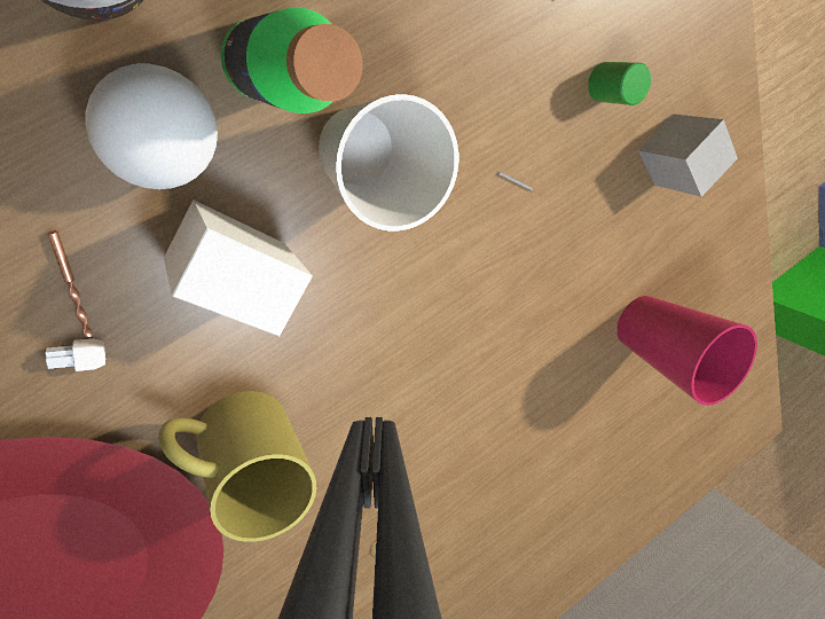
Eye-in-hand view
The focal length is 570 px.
Does the surface at 555,279 appear on the right-hand side relative to the gripper? Yes or no? Yes.
Does the drill bit @ 69,279 appear on the right-hand side relative to the gripper? Yes or no? No.
Does the bottle appear on the right-hand side relative to the gripper? Yes or no? No.
Does the box @ 234,269 appear on the right-hand side relative to the gripper? Yes or no? No.
Does the ball appear on the right-hand side relative to the gripper? Yes or no? No.
Does the surface at 354,171 appear on the right-hand side relative to the gripper? Yes or no? No.
